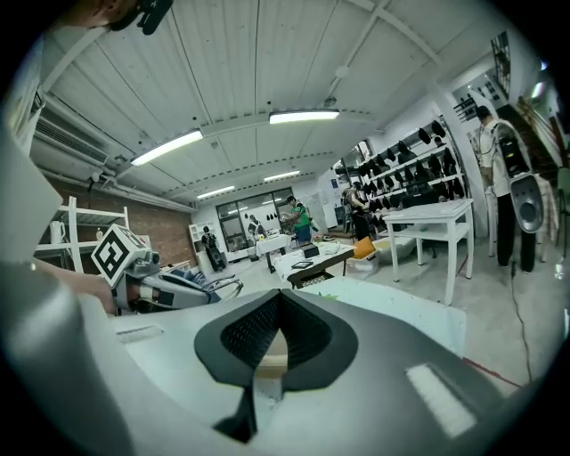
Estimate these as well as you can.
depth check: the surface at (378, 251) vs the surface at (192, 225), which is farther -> surface at (192, 225)
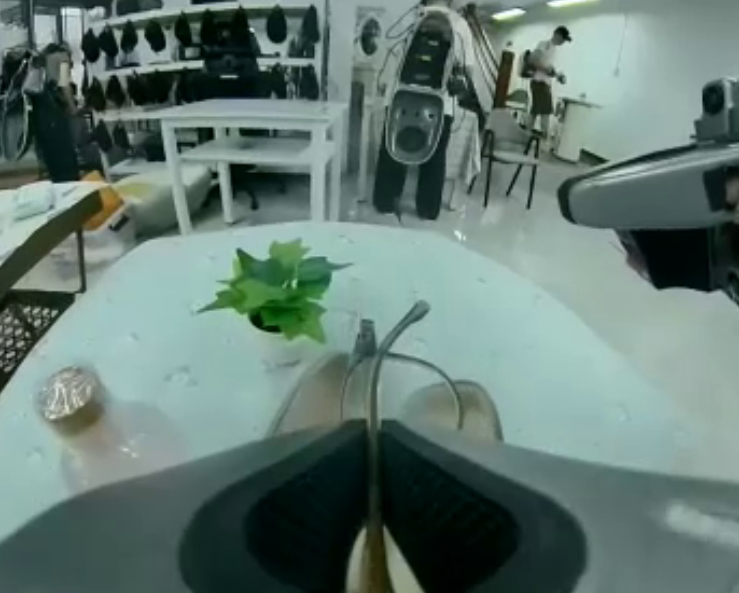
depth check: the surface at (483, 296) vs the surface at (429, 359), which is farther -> surface at (483, 296)
